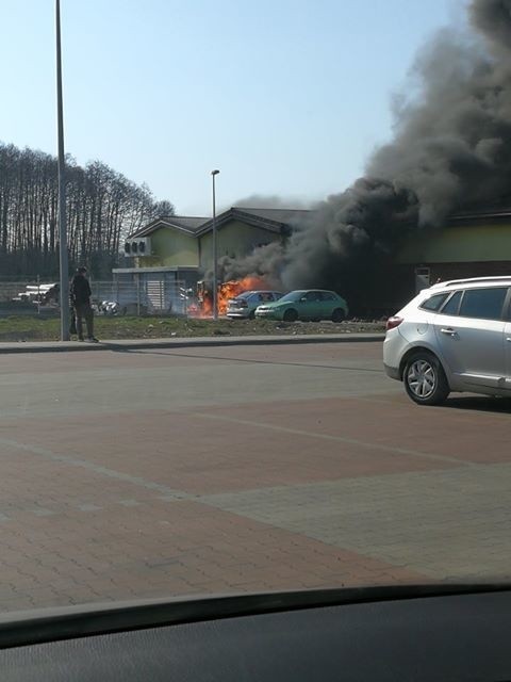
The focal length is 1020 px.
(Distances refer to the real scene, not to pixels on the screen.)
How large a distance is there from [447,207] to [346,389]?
3720 centimetres

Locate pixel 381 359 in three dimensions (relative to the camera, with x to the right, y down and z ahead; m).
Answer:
(2.73, 0.40, 21.95)

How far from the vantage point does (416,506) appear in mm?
7273

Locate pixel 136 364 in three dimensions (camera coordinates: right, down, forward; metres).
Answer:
(-2.38, 0.48, 20.34)

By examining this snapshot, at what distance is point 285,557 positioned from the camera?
19.3 ft

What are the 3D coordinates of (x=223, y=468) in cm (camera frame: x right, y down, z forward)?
(-28, 109, 873)

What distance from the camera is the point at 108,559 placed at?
5793mm

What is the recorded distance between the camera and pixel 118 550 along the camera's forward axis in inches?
237

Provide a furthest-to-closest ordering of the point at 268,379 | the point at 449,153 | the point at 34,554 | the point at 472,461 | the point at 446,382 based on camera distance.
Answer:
the point at 449,153, the point at 268,379, the point at 446,382, the point at 472,461, the point at 34,554

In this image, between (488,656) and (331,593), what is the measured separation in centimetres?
60

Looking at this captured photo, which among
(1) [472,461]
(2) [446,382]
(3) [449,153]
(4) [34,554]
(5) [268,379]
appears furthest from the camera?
(3) [449,153]

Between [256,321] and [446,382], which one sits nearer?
[446,382]

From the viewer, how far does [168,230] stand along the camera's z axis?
68.9m

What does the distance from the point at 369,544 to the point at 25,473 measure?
344 centimetres

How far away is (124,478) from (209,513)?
1.41 metres

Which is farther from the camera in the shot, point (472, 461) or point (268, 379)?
point (268, 379)

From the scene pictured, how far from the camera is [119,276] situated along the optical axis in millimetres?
69375

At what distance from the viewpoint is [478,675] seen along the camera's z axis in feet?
7.00

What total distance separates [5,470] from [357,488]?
2.99m

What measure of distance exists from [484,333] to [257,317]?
3317 cm

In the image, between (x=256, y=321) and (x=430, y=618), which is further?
(x=256, y=321)

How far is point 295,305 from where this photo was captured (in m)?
44.2

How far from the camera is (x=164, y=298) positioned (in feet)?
178
